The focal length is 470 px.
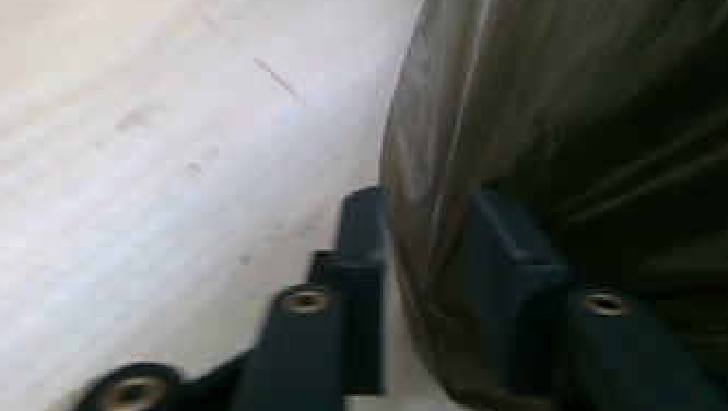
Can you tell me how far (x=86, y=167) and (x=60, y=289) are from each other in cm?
3.7

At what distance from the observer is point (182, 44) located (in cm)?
16.3

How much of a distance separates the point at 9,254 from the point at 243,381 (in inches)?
4.43

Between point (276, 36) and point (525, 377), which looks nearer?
point (525, 377)

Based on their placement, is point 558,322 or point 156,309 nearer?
point 558,322

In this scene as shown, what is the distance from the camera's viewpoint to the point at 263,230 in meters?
0.14

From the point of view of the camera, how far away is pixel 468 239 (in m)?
0.10

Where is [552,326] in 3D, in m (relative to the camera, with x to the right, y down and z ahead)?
(0.030, 0.019, 0.074)

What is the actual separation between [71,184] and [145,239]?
2.8cm

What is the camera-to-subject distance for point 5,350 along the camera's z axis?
0.12 meters

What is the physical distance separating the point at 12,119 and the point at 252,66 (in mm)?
74

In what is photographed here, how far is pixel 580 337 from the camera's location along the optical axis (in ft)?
0.21

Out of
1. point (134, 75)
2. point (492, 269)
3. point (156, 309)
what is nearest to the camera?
point (492, 269)

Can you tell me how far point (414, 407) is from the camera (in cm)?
13.2

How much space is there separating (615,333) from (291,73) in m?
0.14

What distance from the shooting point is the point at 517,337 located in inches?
2.97

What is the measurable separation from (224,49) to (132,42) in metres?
0.03

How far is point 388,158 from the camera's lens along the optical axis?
0.507 ft

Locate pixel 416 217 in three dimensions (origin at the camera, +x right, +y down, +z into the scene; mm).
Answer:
(14, 3, 123)

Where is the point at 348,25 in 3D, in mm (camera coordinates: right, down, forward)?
(-6, -68, 177)

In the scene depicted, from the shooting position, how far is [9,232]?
134 mm

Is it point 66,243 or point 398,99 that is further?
point 398,99

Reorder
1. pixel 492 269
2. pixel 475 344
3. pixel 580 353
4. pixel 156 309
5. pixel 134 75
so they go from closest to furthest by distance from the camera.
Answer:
pixel 580 353 < pixel 492 269 < pixel 475 344 < pixel 156 309 < pixel 134 75
